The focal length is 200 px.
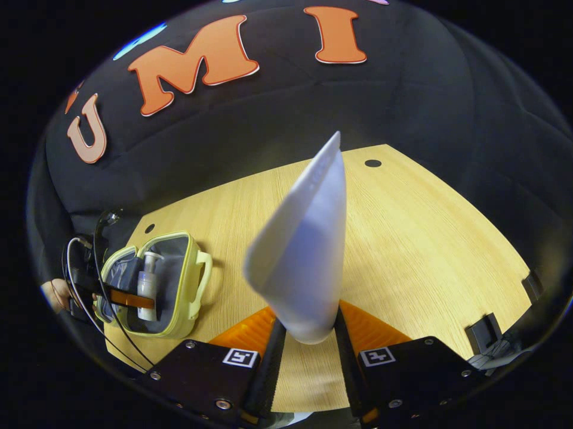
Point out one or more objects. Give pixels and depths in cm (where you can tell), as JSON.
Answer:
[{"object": "white tube", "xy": [305, 249]}, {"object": "table", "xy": [430, 238], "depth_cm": 30.1}]

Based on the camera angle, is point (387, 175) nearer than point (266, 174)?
Yes

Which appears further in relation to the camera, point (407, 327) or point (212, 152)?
point (212, 152)

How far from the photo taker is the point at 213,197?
0.623 m

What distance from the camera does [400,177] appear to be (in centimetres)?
46.4

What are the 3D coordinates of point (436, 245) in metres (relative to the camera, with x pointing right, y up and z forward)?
(0.290, -0.067, 0.285)

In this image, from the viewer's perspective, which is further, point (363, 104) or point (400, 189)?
point (363, 104)

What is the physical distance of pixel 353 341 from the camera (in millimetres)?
77

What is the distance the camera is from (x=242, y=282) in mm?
350

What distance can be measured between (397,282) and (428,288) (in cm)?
6.1

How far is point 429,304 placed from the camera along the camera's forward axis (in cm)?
21.0

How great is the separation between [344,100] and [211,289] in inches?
26.19

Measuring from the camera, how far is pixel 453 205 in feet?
1.097

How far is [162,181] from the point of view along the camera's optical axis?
577 mm

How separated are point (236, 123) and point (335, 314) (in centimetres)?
55.9

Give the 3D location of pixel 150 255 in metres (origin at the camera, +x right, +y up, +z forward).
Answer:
(-0.377, -0.120, 0.413)

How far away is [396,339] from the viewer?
6.9 cm

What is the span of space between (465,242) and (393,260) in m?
0.180
